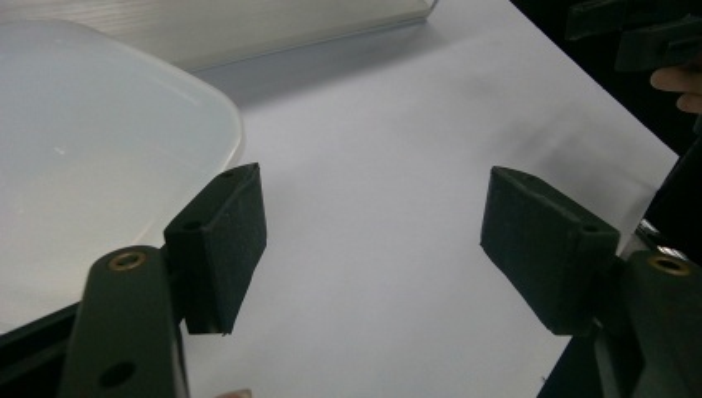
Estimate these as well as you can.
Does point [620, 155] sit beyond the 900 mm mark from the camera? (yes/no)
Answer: no
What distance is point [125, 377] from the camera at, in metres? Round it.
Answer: The camera is 0.05 m from point [125, 377].
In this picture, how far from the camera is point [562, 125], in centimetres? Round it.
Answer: I'd say 40 cm.
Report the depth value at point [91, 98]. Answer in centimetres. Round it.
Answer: Approximately 15 cm.
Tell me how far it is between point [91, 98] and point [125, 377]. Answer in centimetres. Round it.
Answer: That's roughly 14 cm.
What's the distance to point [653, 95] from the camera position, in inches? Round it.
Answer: It's 20 in away.
